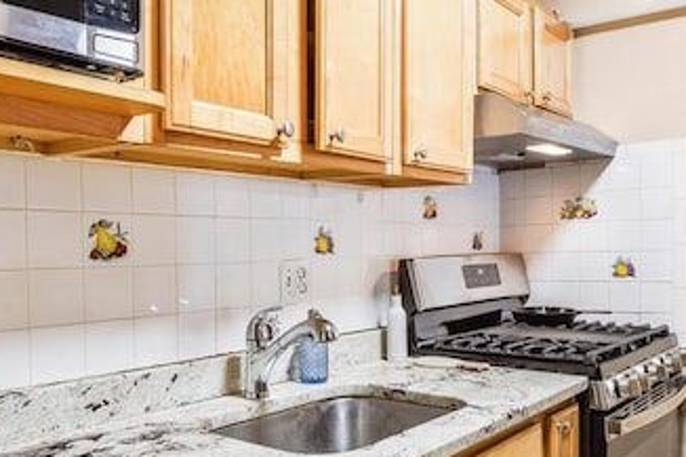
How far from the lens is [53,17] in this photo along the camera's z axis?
3.02 feet

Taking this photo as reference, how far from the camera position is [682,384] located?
229cm

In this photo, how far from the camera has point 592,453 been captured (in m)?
1.81

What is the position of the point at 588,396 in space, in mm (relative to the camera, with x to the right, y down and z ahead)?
(676, 462, 1799)

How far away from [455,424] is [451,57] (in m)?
1.00

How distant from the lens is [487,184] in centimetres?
272

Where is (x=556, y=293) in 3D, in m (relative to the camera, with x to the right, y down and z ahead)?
(0.88, 0.27, 2.69)

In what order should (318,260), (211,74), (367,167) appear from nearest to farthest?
(211,74), (367,167), (318,260)

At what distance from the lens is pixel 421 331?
216 cm

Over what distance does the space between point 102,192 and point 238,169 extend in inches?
13.0

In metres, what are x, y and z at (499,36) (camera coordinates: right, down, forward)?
(0.52, -0.63, 2.16)

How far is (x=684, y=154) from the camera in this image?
2388 millimetres

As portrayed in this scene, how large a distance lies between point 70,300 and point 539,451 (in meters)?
1.15

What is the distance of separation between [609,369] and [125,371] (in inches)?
50.3

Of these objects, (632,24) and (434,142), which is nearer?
(434,142)

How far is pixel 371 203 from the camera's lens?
2.13 meters

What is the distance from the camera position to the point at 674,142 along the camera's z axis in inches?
94.9

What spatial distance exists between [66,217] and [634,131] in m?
2.05

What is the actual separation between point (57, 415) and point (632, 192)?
6.86 feet

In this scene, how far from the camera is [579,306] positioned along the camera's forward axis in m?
2.62

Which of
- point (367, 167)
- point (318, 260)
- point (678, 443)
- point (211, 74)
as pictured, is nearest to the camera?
point (211, 74)

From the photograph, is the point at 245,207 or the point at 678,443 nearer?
the point at 245,207
